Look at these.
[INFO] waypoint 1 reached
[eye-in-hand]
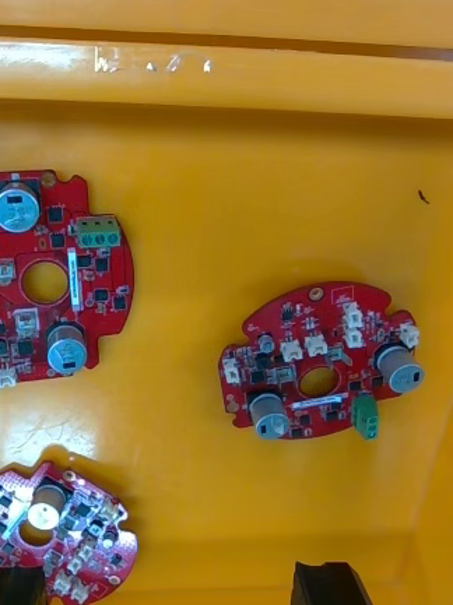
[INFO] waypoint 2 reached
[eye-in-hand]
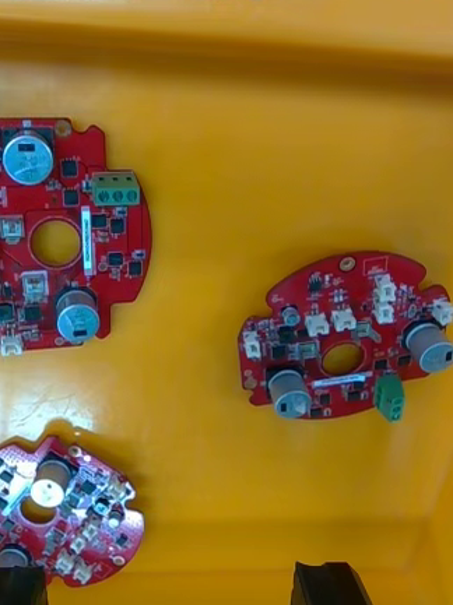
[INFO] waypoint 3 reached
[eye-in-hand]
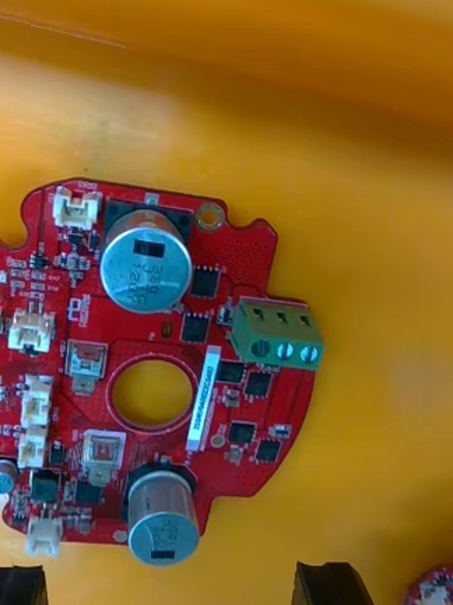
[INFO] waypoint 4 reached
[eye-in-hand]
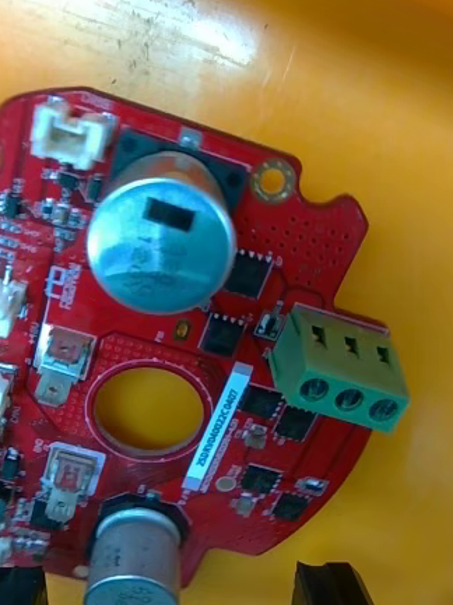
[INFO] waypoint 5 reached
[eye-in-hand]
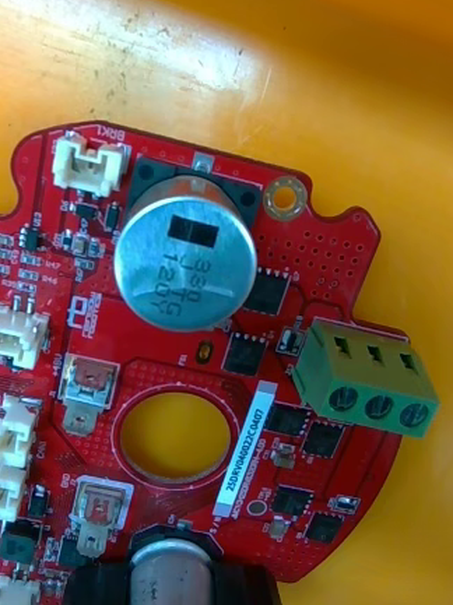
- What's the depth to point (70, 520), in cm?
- 10 cm.
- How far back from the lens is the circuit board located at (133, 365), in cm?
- 9 cm.
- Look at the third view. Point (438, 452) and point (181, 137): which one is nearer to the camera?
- Point (181, 137).
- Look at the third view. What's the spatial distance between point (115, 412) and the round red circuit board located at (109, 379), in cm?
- 1 cm.
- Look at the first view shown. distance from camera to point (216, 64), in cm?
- 15 cm.
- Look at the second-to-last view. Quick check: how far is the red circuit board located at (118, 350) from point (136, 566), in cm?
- 4 cm.
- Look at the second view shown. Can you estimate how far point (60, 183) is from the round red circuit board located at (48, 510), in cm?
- 16 cm.
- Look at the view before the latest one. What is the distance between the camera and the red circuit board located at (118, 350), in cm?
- 9 cm.
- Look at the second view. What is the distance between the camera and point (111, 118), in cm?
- 20 cm.
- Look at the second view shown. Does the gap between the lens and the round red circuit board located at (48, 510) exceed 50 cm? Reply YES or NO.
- NO.
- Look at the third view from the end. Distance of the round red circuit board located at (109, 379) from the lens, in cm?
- 12 cm.
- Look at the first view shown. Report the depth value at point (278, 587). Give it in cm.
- 33 cm.
